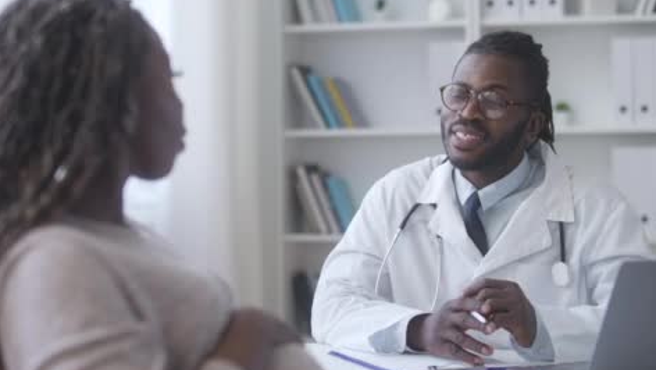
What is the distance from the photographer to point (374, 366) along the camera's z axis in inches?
60.9

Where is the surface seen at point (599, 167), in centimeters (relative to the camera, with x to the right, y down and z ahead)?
(102, -6, 377)

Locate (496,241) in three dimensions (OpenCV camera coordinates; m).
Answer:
(0.33, 0.11, 1.96)

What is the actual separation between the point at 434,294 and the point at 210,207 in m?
1.46

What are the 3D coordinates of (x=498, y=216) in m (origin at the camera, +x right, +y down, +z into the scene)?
(0.35, 0.06, 2.06)

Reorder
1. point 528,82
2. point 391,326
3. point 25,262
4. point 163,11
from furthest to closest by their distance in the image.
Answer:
point 163,11 → point 528,82 → point 391,326 → point 25,262

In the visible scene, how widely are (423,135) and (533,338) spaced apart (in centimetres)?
220

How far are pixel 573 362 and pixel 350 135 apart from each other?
2.23 metres

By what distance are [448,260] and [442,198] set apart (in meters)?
0.13

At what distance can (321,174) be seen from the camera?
3.84 metres

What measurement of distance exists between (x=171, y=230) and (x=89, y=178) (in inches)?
93.0

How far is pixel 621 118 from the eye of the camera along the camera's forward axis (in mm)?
3607

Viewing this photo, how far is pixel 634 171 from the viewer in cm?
358

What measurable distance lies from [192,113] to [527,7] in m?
1.25

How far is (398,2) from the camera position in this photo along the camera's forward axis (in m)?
3.92

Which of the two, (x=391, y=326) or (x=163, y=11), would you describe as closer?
(x=391, y=326)

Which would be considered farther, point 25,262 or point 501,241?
point 501,241

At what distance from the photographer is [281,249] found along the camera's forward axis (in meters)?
3.81

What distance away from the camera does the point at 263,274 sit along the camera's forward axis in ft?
12.5

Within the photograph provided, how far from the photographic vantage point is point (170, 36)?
3.33 meters

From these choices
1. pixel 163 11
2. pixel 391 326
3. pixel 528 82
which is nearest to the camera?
pixel 391 326

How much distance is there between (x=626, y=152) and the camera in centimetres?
358

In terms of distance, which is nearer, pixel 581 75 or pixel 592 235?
pixel 592 235
